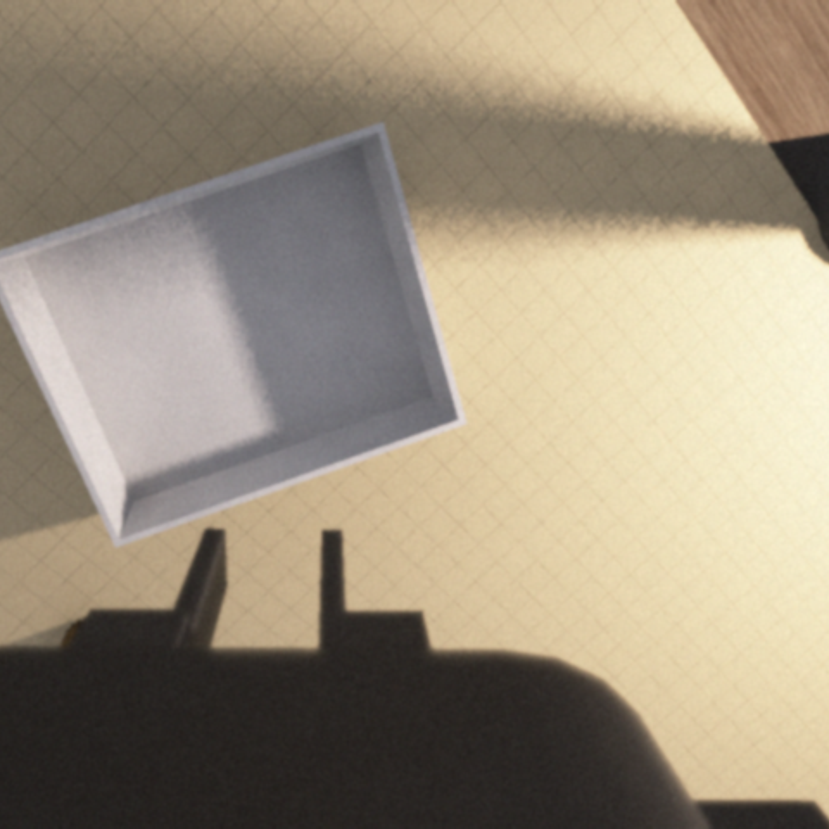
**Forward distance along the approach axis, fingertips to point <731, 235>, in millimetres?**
338 mm ahead.

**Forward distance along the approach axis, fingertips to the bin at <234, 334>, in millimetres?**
295 mm ahead.

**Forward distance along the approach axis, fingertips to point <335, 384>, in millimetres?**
303 mm ahead.

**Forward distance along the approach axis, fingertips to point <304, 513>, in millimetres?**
302 mm ahead.

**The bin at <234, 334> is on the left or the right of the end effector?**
I'm going with left.

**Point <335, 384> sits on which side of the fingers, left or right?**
Right, that's it.

